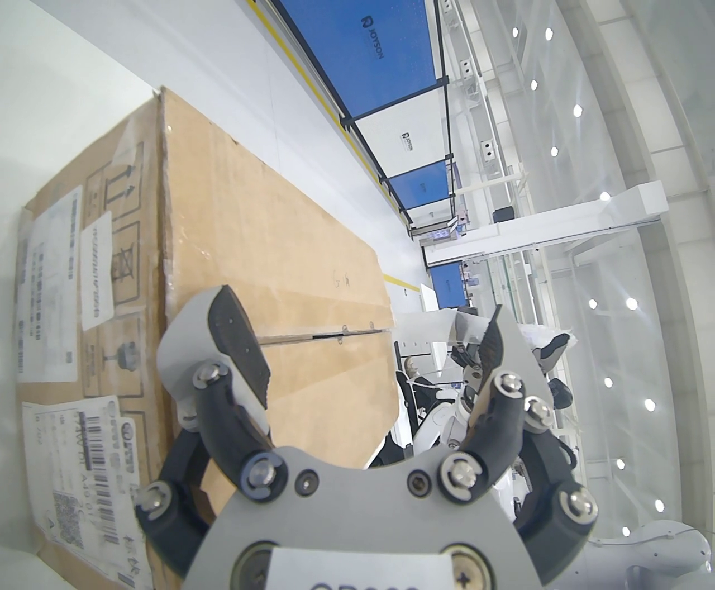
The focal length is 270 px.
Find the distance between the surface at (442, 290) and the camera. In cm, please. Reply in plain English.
It's 639.2 centimeters away.
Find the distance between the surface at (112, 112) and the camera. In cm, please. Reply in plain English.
It's 22.7 centimeters away.
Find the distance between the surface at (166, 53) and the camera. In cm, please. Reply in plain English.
It's 98.3 centimeters away.
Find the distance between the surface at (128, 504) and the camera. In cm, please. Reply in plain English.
It's 9.7 centimeters away.
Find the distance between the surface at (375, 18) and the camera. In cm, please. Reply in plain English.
It's 178.2 centimeters away.
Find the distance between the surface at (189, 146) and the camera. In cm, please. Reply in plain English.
It's 12.0 centimeters away.
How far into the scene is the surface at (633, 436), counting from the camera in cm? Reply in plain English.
It's about 444.4 centimeters away.
